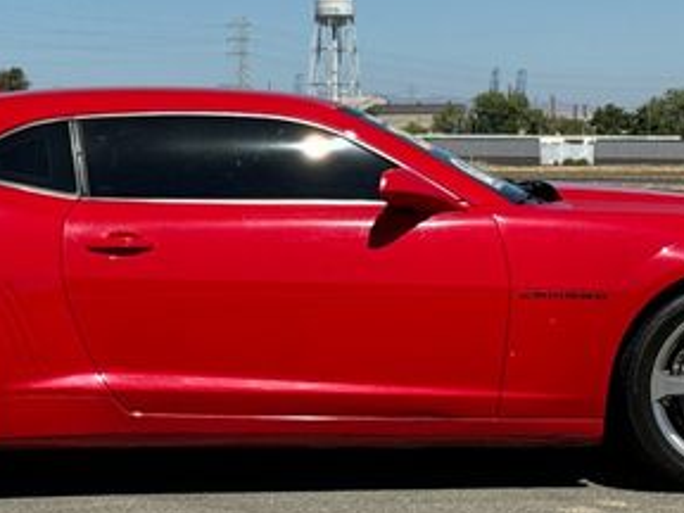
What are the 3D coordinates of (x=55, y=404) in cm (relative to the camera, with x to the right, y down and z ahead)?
(-98, 51, 562)

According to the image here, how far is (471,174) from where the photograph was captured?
598 centimetres

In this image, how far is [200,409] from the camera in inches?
223

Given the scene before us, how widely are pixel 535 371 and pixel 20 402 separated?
1.79m

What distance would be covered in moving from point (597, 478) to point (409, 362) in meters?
1.06

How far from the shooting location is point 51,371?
221 inches

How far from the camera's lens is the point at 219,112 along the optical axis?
19.4ft

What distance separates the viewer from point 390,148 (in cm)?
588

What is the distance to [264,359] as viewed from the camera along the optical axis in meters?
5.68

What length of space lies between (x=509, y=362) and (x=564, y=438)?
13.9 inches

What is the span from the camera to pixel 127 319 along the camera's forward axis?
563cm

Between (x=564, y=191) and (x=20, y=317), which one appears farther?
(x=564, y=191)

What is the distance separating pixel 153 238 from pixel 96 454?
1.50m

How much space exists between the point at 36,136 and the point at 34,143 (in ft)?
0.09

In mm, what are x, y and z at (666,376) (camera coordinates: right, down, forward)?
(1146, 426, 5926)

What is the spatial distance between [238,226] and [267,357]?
46cm

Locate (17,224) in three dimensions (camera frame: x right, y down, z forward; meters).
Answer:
(-1.12, -0.11, 5.65)

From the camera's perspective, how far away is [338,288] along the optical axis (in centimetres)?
568

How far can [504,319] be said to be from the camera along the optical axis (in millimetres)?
5765
